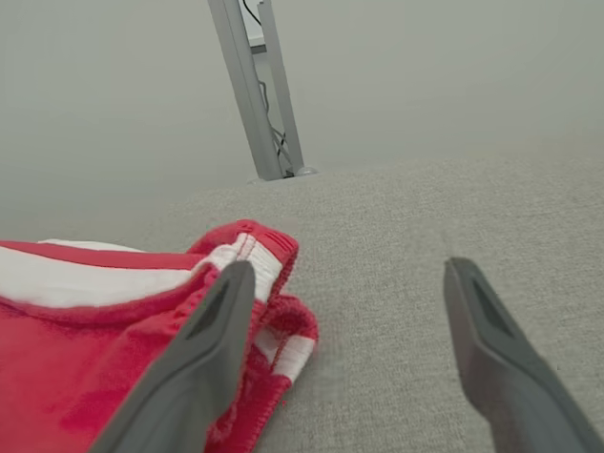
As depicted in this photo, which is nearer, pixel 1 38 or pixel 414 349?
pixel 414 349

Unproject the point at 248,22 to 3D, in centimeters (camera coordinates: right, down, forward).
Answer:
(-6.8, -26.2, 61.0)

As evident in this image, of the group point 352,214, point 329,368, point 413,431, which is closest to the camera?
point 413,431

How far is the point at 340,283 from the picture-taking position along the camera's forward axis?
0.808 ft

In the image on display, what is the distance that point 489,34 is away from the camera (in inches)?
23.52

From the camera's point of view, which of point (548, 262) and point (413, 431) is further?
point (548, 262)

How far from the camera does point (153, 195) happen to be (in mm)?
712

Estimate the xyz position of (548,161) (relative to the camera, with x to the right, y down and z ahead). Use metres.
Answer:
(0.184, -0.049, 0.338)

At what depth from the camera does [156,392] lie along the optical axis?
0.242 feet

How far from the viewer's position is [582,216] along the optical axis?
0.867ft

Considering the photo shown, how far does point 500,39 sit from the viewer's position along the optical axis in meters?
0.599

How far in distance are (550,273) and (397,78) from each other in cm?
46.5

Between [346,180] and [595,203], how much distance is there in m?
0.176

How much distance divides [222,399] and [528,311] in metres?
0.167

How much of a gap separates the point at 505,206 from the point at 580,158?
0.326 feet

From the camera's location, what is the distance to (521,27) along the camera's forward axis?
0.590 metres

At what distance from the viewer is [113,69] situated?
0.624 meters

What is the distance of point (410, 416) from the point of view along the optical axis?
172mm

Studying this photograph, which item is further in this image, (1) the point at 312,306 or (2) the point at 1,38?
(2) the point at 1,38

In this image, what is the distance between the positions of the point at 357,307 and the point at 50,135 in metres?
0.594

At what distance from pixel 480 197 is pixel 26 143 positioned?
621 mm

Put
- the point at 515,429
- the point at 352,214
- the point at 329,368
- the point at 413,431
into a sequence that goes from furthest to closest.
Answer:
the point at 352,214
the point at 329,368
the point at 413,431
the point at 515,429

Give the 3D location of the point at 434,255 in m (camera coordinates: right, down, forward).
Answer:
(0.073, 0.015, 0.254)
